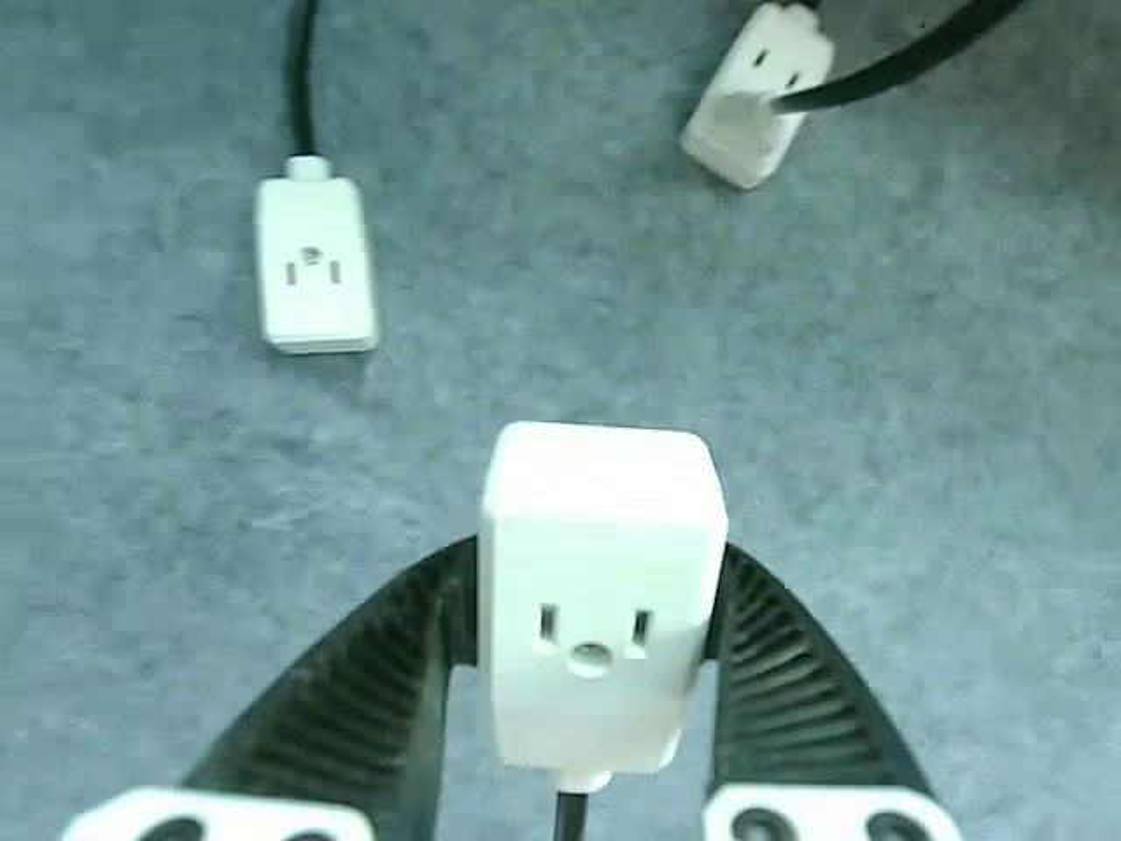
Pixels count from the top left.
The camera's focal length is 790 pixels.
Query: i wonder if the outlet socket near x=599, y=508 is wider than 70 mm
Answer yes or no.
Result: no
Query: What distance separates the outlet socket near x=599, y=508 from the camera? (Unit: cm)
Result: 10.5
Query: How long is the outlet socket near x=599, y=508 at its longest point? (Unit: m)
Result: 0.060
